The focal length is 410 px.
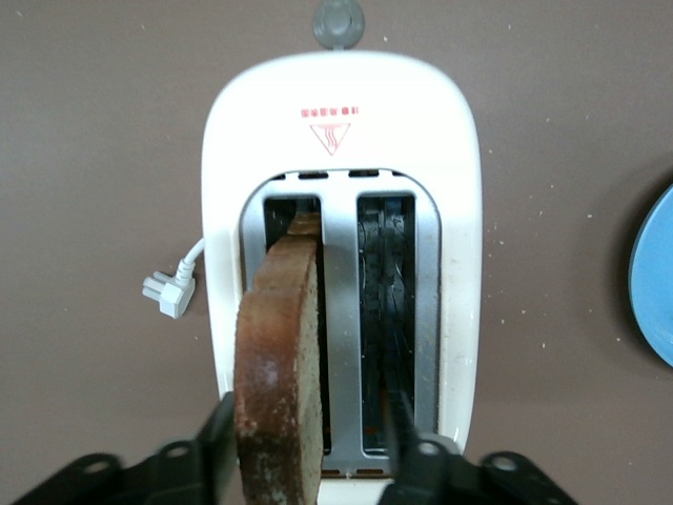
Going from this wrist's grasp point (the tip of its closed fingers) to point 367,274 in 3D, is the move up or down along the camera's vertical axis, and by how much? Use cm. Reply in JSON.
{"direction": "up", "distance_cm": 5.4}

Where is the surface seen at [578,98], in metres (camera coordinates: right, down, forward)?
(0.185, -0.124, 0.313)

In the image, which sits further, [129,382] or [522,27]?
[129,382]

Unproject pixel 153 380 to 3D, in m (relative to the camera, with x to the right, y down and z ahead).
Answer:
(-0.174, 0.114, 0.376)

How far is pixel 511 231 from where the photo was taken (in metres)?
0.34

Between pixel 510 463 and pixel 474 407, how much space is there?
0.940 ft

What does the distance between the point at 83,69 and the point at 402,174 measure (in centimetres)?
30.3

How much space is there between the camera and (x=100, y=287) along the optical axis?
1.186 feet

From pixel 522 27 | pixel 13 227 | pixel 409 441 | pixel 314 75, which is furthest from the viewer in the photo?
pixel 13 227

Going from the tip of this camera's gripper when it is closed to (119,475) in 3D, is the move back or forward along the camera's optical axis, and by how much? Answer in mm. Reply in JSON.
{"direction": "back", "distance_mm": 57}

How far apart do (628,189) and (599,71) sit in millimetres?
95

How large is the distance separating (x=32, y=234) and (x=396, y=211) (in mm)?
340

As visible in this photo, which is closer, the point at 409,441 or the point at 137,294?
the point at 409,441

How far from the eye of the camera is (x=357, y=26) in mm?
191

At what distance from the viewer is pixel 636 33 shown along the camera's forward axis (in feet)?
0.99

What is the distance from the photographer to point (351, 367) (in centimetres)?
19.7

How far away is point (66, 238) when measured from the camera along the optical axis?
1.163 feet

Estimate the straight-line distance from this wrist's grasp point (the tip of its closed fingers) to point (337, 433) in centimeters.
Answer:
4.8

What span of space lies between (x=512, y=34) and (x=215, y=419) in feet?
1.09

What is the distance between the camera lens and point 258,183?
17.7 centimetres

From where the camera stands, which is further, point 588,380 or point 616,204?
point 588,380

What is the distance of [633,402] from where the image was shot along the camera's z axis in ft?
1.17

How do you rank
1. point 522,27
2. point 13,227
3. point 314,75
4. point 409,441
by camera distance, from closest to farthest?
1. point 409,441
2. point 314,75
3. point 522,27
4. point 13,227

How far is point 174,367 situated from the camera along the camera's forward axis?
37.2 centimetres

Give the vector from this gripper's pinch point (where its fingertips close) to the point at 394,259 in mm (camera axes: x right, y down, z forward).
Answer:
(37, -61, 32)

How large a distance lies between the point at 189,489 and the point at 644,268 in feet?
1.19

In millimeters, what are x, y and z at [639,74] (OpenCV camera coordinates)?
(229, -140, 308)
